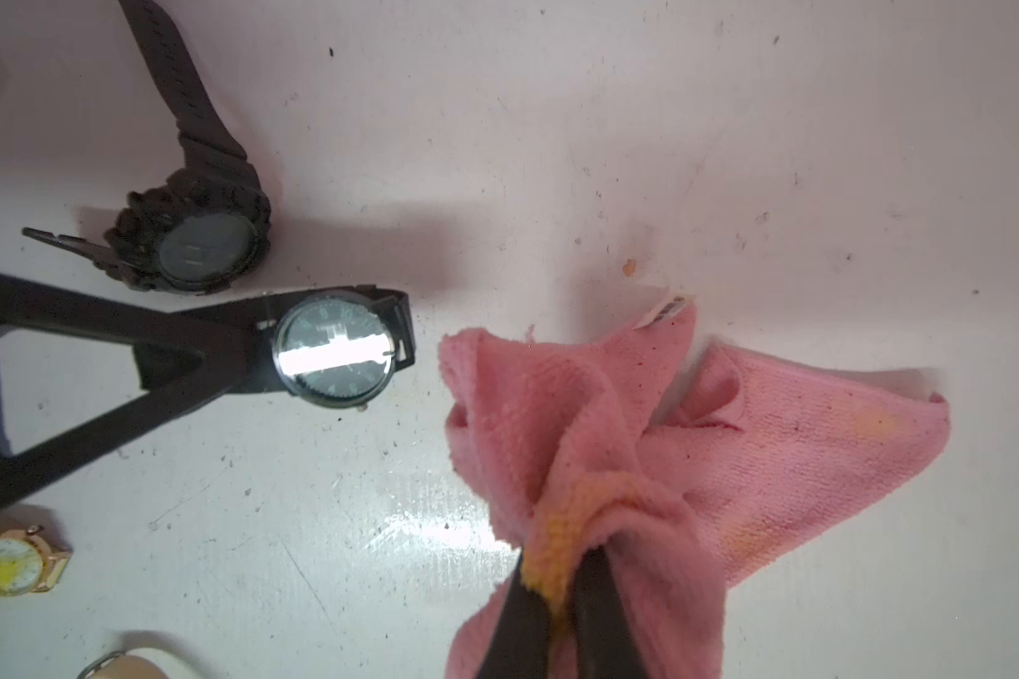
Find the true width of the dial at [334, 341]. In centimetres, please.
4.0 centimetres
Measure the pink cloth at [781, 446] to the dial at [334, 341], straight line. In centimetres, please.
18.6 centimetres
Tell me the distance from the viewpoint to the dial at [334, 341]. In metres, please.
0.146 metres
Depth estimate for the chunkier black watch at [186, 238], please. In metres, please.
0.170 metres
